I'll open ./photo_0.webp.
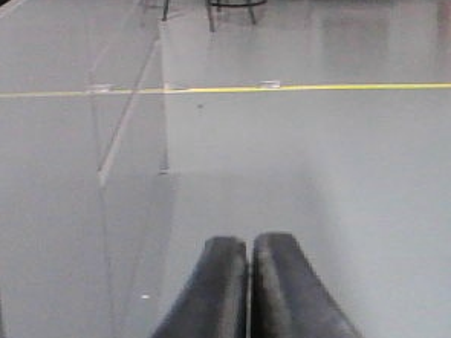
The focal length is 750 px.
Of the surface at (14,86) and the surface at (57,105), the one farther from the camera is the surface at (57,105).
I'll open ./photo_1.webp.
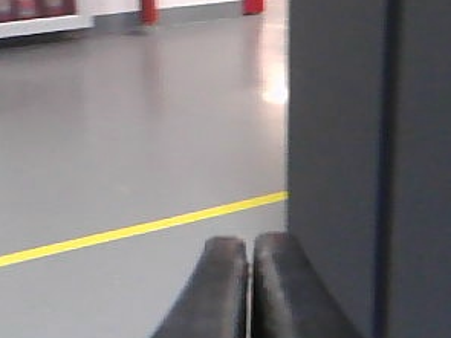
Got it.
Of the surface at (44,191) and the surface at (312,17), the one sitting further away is the surface at (44,191).
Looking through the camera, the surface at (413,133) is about 128.5 cm away.
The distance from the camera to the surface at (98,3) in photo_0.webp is 137.4 cm.
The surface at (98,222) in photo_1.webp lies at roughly 226.4 cm from the camera.
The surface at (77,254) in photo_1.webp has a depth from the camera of 208.9 cm.
